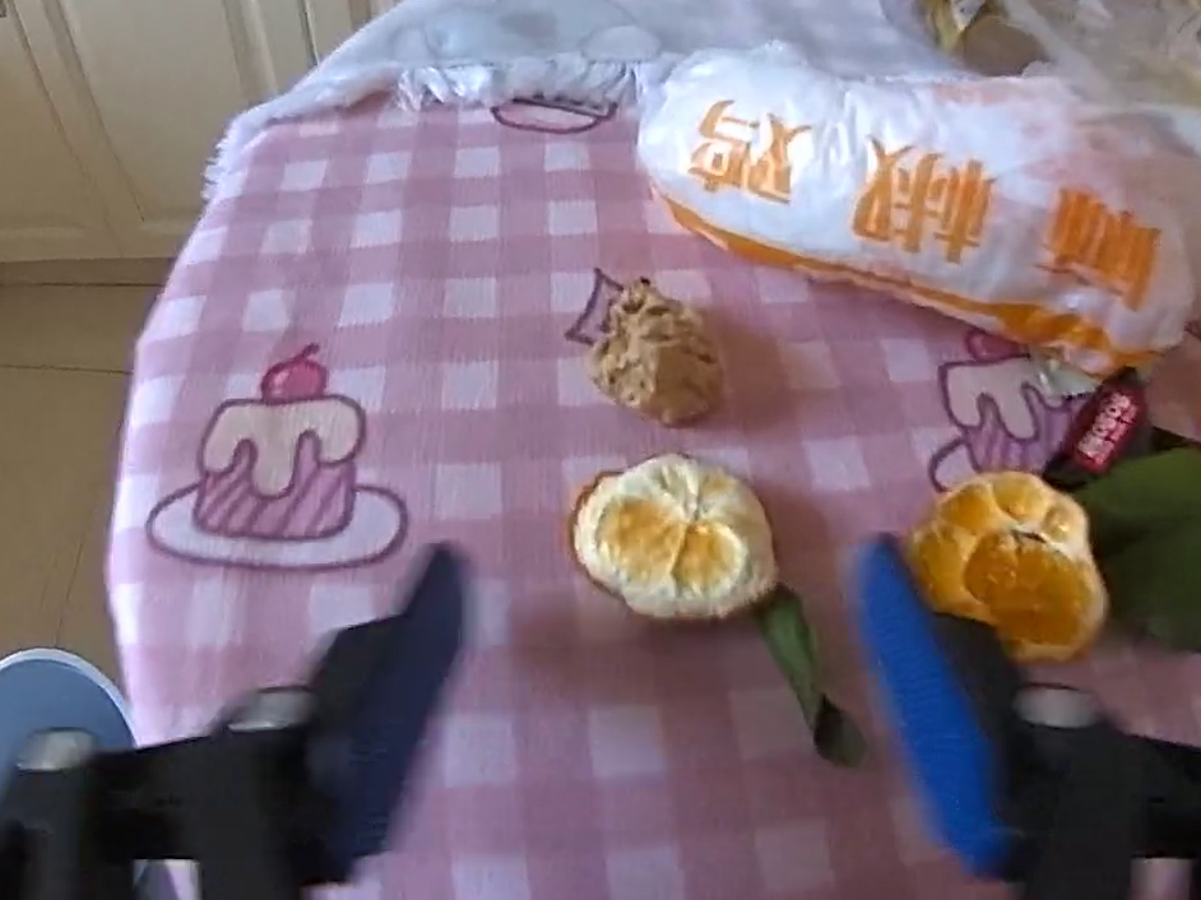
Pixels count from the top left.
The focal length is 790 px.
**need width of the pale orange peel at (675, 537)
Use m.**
Looks like 0.034 meters.

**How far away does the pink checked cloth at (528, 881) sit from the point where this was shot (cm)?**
The camera is 10.2 centimeters from the pink checked cloth at (528, 881).

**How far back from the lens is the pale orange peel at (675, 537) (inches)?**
Maybe 5.3 inches.

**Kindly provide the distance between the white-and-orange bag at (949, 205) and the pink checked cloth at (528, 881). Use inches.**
approx 5.4 inches

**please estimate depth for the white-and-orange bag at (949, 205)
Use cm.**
Its depth is about 13.9 centimeters.

